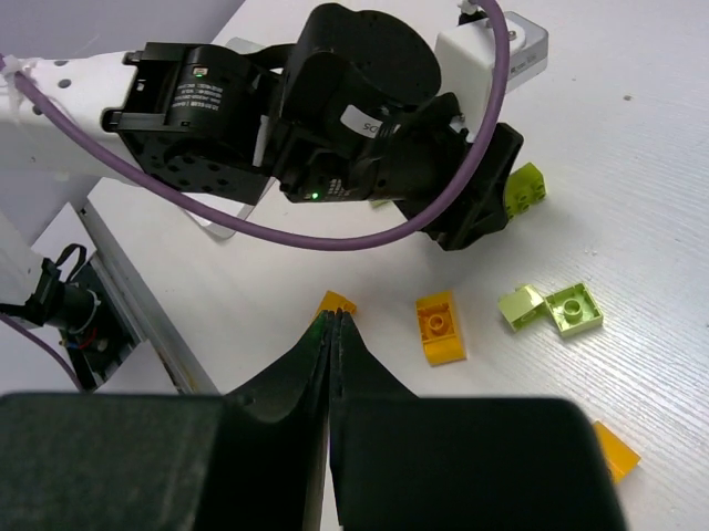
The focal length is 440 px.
Give me the depth of point [21, 433].
Answer:
Point [21, 433] sits about 3.2 centimetres away.
Is the camera more than 20 centimetres away from point [671, 113]?
Answer:
Yes.
How far into the scene is point [390, 157], counting from the camera?
Answer:
It's about 27.5 centimetres away.
What's nearer the camera in this picture, point [542, 47] or point [424, 389]?
Answer:
Point [542, 47] is the nearer one.
